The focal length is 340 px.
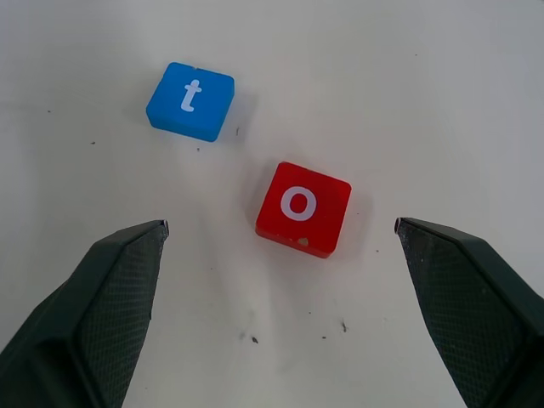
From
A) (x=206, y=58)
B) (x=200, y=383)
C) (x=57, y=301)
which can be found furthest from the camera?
(x=206, y=58)

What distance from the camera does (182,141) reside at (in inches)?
5.83

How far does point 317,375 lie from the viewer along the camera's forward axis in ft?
0.385

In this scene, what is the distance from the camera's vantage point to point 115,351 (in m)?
0.069

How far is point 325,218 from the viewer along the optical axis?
13.2cm

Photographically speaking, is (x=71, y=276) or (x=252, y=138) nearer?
(x=71, y=276)

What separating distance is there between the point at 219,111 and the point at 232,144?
0.015 metres

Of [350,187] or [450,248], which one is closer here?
[450,248]

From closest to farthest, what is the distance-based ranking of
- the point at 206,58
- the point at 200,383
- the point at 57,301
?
the point at 57,301 → the point at 200,383 → the point at 206,58

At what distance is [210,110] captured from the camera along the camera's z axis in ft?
0.480

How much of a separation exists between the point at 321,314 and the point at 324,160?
0.215 ft

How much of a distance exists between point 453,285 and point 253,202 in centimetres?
8.3

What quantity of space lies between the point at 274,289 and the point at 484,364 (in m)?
0.074

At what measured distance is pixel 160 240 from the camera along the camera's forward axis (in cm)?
10.1

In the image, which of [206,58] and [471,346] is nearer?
[471,346]

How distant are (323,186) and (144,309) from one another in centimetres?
8.1

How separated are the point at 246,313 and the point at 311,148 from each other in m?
0.076

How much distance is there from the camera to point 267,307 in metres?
0.126

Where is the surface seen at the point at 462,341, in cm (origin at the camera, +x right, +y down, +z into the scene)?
(4.3, 3.0, 7.2)

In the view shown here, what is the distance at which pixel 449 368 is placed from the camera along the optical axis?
3.03 inches

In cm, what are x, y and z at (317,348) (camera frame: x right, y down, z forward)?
(1.8, 5.3, 12.1)

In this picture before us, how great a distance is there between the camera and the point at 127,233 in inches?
3.46

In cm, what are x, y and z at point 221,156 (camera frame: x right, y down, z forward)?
(-2.0, -2.0, 14.7)
